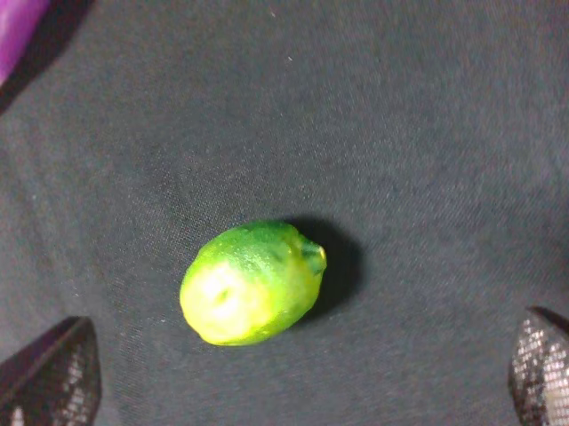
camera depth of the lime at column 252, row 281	10.7 in
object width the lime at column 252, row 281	3.3 in
